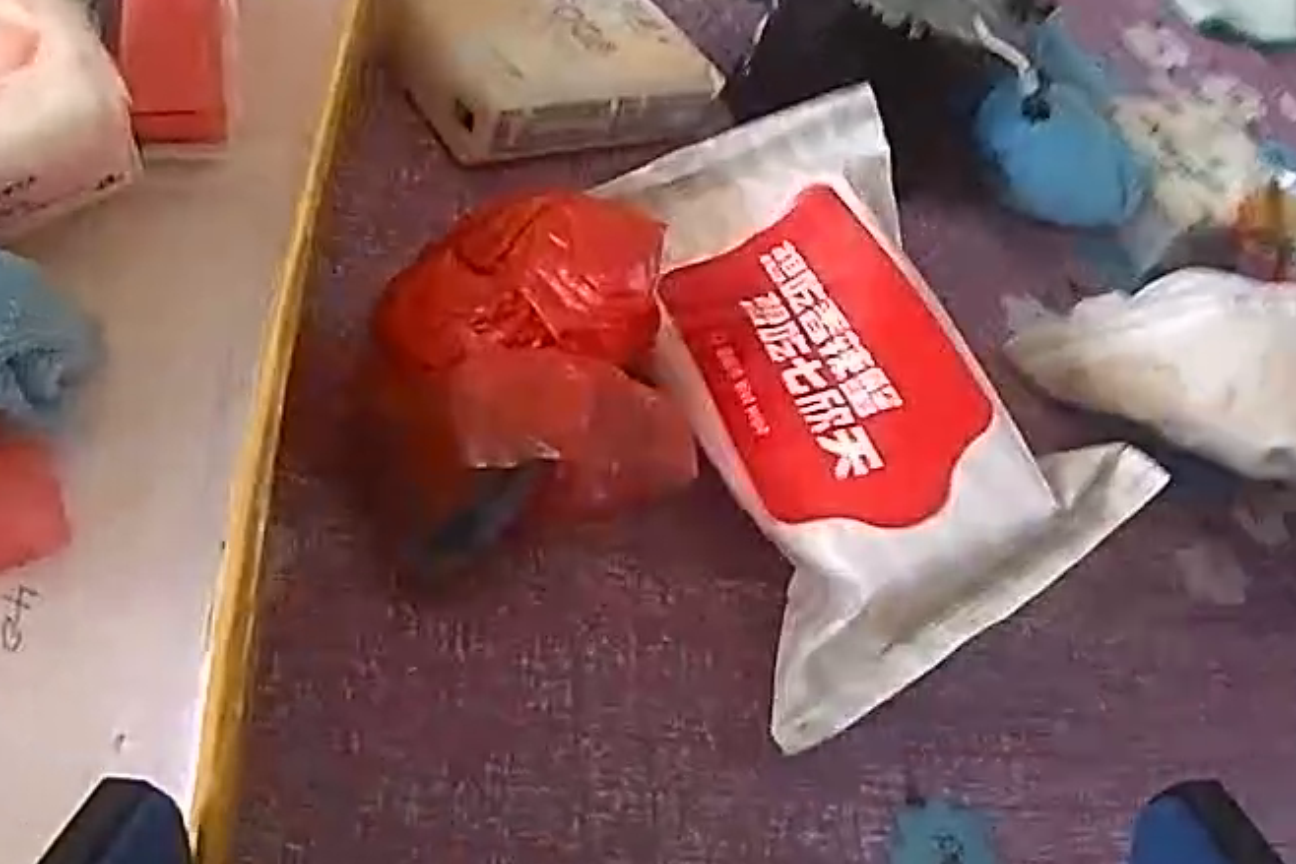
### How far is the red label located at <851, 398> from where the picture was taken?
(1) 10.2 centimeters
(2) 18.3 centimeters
(2) 18.3 centimeters

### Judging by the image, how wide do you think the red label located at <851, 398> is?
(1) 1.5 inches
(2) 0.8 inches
(1) 1.5 inches

